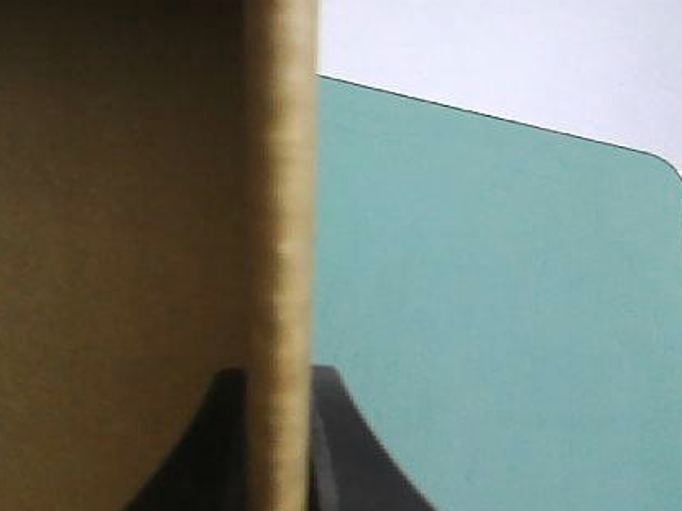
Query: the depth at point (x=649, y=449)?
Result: 58.3cm
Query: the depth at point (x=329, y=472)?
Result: 9.0cm
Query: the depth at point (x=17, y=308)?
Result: 17.4cm
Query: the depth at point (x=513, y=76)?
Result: 72.8cm
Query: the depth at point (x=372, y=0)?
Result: 73.1cm
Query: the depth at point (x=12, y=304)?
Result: 17.4cm
